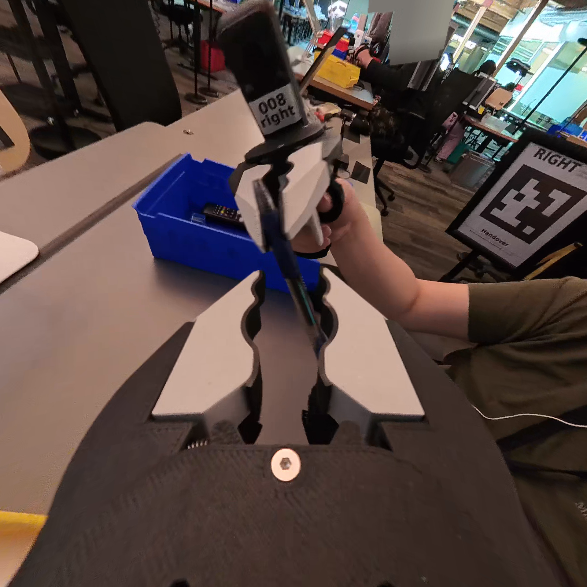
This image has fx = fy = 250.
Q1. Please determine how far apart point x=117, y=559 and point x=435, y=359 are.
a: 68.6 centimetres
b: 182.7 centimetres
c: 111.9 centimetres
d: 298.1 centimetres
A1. a

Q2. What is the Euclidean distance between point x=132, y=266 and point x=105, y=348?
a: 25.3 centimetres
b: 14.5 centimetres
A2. b

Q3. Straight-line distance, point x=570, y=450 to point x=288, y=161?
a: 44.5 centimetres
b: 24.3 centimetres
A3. a

